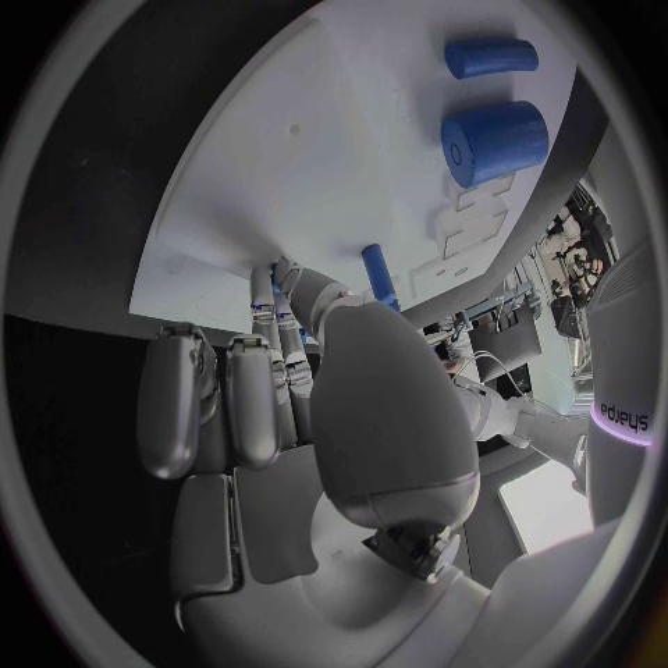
the board at (350, 155)-to-upright blue peg at (376, 266) depth gap: 5.3 cm
farther of the surface at (253, 244) and the surface at (160, 308): The surface at (160, 308)
depth reading for the surface at (265, 150): 6.6 cm
larger camera distance the surface at (280, 234) or the surface at (216, 294): The surface at (216, 294)
range to the surface at (280, 181): 8.2 cm
depth to the surface at (486, 285): 40.7 cm
Euclidean distance the upright blue peg at (376, 266) to the board at (350, 155): 6.8 cm
